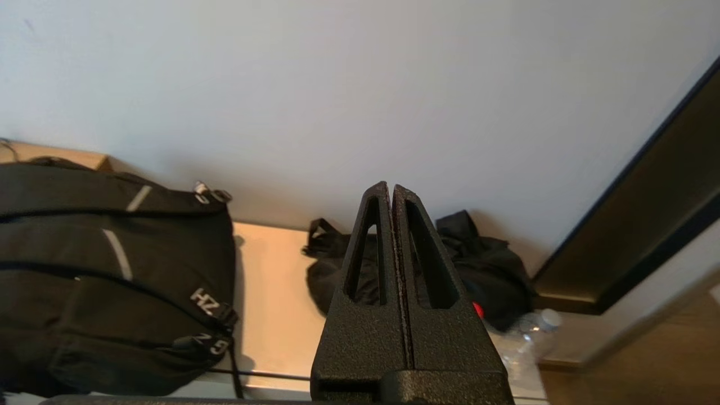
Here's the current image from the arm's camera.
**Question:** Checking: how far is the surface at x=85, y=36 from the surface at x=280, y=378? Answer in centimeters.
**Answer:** about 67.7 cm

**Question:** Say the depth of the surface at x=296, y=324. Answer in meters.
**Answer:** about 0.736 m

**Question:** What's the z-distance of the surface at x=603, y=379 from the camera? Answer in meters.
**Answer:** about 1.345 m

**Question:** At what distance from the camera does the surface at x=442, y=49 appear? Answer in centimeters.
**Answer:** about 57.9 cm

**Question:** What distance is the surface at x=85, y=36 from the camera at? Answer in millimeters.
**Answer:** about 600 mm

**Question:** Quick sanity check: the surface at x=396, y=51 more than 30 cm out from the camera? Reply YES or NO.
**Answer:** YES

